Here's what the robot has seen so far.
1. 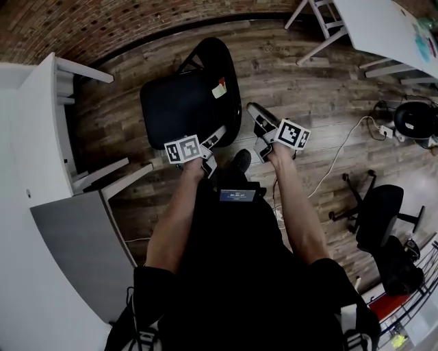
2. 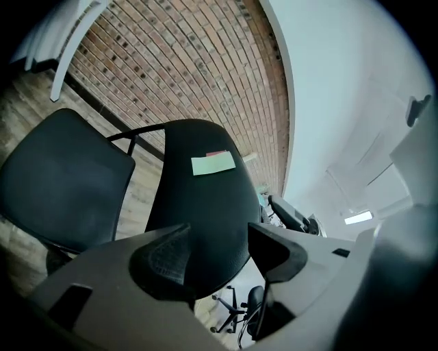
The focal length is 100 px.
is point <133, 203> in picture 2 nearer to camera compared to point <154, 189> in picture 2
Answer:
Yes
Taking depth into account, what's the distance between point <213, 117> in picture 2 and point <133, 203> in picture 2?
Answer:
35.1 inches
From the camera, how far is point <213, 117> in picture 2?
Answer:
31.8 inches
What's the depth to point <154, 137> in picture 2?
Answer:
32.0 inches
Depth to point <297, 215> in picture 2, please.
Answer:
5.8 inches
